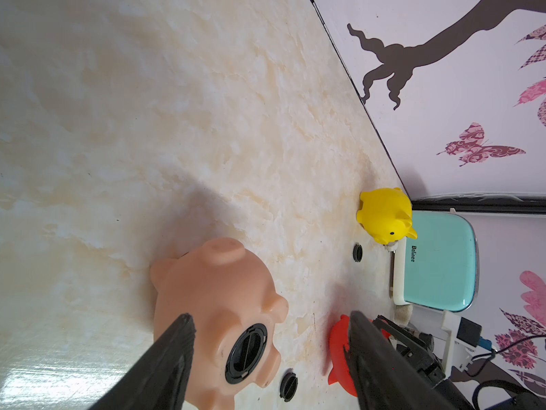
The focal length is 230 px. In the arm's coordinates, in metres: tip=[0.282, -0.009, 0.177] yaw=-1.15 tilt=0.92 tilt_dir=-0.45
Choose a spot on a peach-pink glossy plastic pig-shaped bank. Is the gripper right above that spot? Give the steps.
Peach-pink glossy plastic pig-shaped bank: pixel (217, 284)
Where the gripper would land: (142, 265)
Error right in the image ≈ 0.025 m
Error up in the image ≈ -0.003 m
Image right, in the arm's axes = (cos(yaw), sin(yaw)) = (cos(-1.15), sin(-1.15)) = (0.408, -0.913)
Image up, in the arm's axes = (-sin(yaw), cos(yaw)) = (0.913, 0.408)
Move = error right × image right + error up × image up = 0.025 × (0.408, -0.913) + (-0.003) × (0.913, 0.408) = (0.007, -0.024) m
Target = tip + move = (0.282, -0.009) + (0.007, -0.024) = (0.289, -0.033) m
Length of the move = √(0.007² + (-0.024)²) = 0.025 m
Lined up (within 0.02 m)? 0.025 ≥ 0.02, so no
